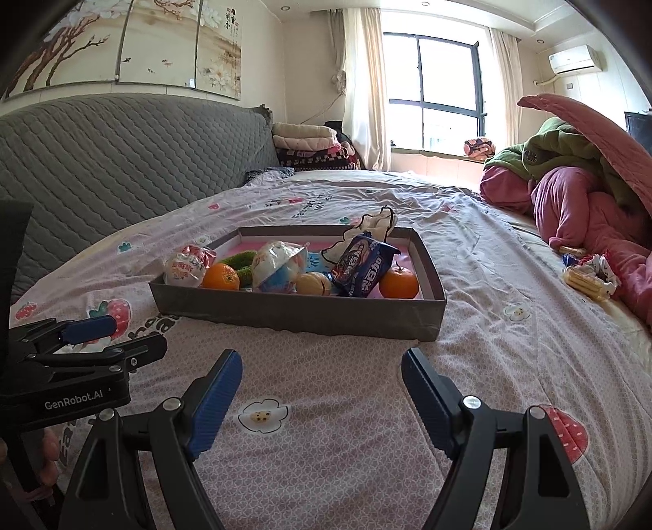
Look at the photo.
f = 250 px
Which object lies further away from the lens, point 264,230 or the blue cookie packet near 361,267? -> point 264,230
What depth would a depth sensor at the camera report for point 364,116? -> 87.2 inches
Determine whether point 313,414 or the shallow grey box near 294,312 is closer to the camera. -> point 313,414
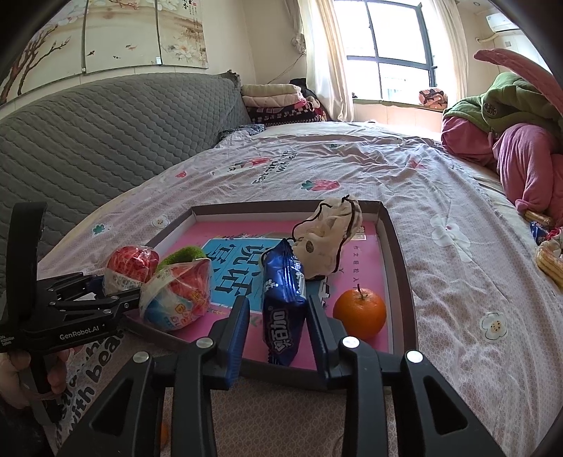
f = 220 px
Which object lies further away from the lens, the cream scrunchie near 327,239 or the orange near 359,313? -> the cream scrunchie
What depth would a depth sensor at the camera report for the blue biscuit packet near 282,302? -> 4.3 inches
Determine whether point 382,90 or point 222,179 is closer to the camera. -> point 222,179
